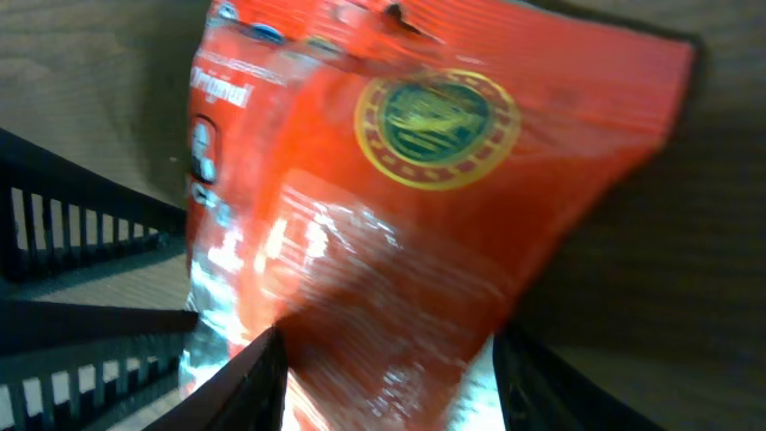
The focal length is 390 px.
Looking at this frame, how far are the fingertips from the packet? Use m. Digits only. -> 0.055
